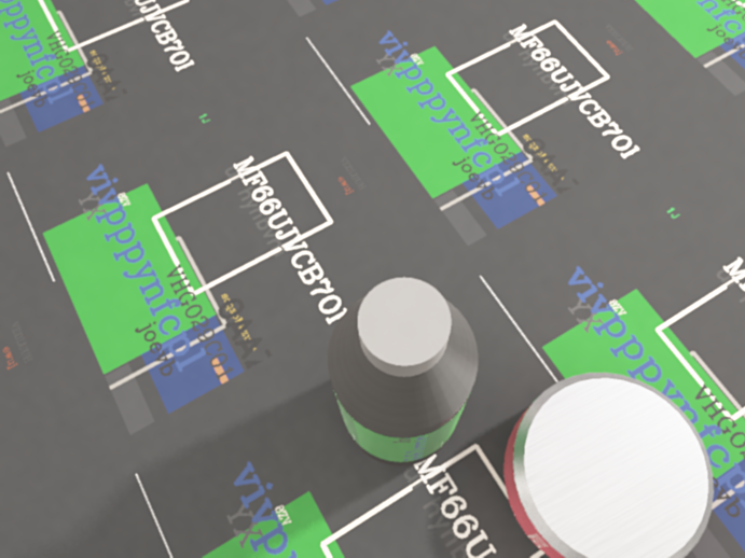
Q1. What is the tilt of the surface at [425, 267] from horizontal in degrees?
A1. 0

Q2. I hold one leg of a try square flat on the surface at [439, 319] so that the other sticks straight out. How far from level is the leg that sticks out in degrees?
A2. 90

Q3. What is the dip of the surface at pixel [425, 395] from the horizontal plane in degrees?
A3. 59

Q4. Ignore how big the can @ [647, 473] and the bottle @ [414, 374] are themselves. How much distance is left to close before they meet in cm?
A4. 2.6

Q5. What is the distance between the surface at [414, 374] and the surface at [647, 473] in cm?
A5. 13.0

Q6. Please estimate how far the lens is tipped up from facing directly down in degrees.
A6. 24

